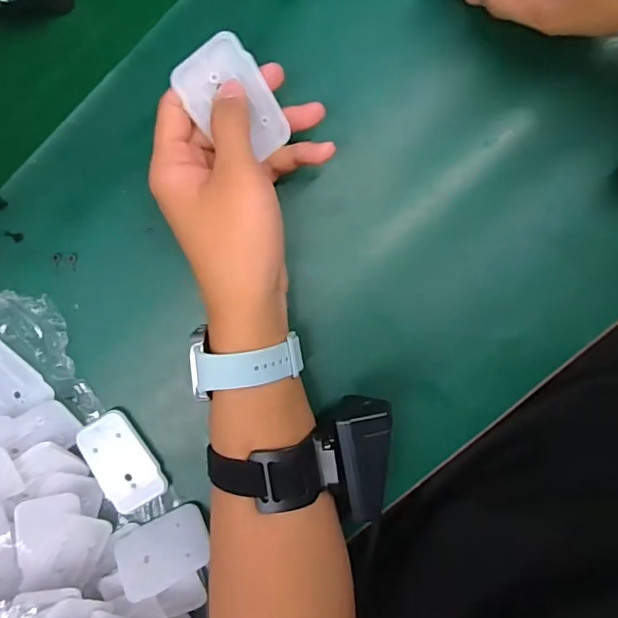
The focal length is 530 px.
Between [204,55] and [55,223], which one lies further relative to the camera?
[55,223]

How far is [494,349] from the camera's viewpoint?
374 millimetres

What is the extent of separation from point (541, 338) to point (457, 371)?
0.187ft

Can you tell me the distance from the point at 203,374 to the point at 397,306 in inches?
5.77

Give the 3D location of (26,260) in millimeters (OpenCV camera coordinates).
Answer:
(-204, -34, 356)

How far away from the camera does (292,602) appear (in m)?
0.298

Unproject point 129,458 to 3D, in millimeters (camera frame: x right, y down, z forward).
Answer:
(-129, 106, 356)

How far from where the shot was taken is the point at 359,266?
1.207 ft

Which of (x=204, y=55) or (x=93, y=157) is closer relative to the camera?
(x=204, y=55)

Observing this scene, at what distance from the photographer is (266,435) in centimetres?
30.2

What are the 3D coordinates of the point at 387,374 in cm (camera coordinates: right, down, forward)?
(5.0, 4.5, 37.0)

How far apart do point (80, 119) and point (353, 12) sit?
19.4cm

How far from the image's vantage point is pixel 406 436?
14.49 inches

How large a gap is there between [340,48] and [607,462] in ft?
1.101

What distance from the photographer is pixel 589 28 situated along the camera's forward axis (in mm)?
294

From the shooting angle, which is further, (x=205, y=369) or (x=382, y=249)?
(x=382, y=249)

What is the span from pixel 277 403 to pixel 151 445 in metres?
0.119

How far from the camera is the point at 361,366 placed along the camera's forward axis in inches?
14.47

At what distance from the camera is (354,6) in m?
0.351

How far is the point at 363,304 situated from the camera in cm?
36.9

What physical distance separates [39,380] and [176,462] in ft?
0.379
